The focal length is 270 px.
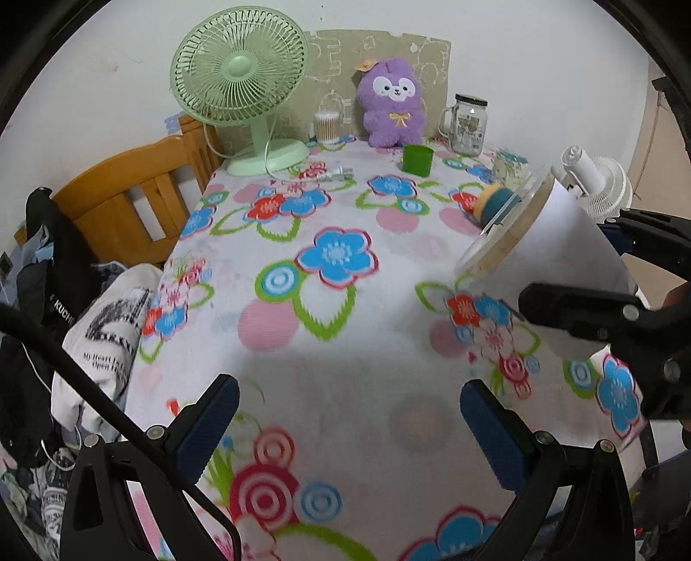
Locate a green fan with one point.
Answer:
(242,82)

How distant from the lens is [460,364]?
0.196 metres

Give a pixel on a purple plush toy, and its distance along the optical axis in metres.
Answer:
[391,104], 0.425 metres

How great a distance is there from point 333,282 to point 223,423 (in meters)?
0.180

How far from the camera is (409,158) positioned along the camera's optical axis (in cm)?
38.1

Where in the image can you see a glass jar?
(469, 125)

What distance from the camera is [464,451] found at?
15.2cm

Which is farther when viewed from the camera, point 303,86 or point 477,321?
point 303,86

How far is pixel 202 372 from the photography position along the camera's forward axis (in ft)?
0.641

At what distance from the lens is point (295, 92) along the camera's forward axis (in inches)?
17.69

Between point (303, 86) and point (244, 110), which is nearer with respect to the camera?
point (244, 110)

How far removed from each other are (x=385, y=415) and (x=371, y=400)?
0.015m

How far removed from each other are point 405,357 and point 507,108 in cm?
77.5

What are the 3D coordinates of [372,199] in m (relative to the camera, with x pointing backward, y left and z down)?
(-0.351, -0.034, -0.141)

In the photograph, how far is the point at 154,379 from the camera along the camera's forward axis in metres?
0.188

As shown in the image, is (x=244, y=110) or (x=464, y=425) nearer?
(x=464, y=425)

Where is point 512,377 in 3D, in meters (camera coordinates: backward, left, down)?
(-0.183, -0.136, 0.064)

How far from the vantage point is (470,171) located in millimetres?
431

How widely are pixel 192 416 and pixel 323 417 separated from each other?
0.378 ft

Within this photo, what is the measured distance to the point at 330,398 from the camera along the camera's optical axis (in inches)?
7.22

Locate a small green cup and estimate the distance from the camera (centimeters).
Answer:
[417,160], 37.8 centimeters
